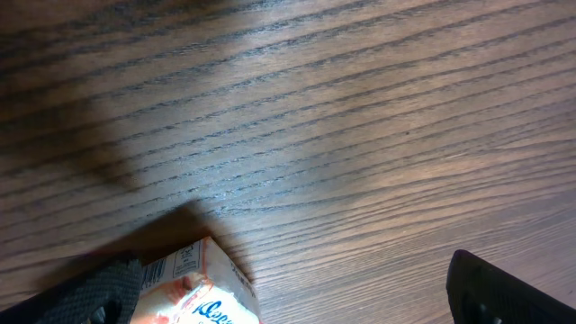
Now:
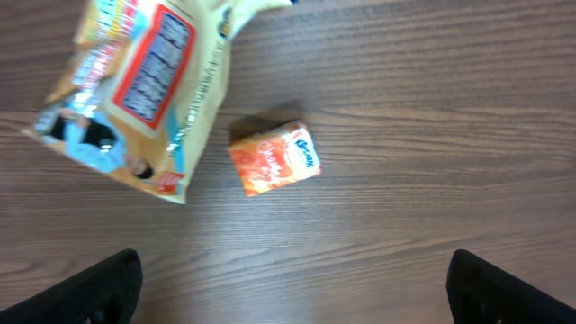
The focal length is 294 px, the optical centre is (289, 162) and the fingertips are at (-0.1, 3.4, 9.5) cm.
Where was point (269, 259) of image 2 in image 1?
out of view
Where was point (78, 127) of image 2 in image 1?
out of view
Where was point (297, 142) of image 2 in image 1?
[197, 309]
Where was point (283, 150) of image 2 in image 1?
out of view
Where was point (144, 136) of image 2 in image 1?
out of view
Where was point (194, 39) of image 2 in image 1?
out of view
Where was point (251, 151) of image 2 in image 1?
out of view
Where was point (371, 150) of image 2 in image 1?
[354, 242]
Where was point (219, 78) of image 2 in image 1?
out of view
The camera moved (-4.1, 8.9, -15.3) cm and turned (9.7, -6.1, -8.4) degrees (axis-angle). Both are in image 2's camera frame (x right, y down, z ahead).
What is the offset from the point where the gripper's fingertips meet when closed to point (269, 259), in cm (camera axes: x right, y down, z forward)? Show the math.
Same point in image 1: out of view, so can't triangulate
Depth ≈ 34.4 cm
Right of the camera = (x - centre x) × depth / focal length = (269 - 289) × 34.4 / 294 = -2.3 cm
Down from the camera = (y - centre y) × depth / focal length = (259 - 162) × 34.4 / 294 = 11.3 cm
From the fingertips = (right, down, depth) - fingertips = (-2.3, 11.3, 34.4) - (-0.1, 3.4, 9.5) = (-2.2, 7.9, 24.9) cm
Between the fingers? no
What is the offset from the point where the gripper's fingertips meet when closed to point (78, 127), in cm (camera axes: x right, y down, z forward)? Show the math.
Same point in image 1: out of view, so can't triangulate
Depth ≈ 22.3 cm
Right of the camera ≈ -16.2 cm
Down from the camera ≈ -2.7 cm
From the fingertips = (right, down, depth) - fingertips = (-16.2, -2.7, 22.3) - (-0.1, 3.4, 9.5) = (-16.1, -6.1, 12.8) cm
Between the fingers? no
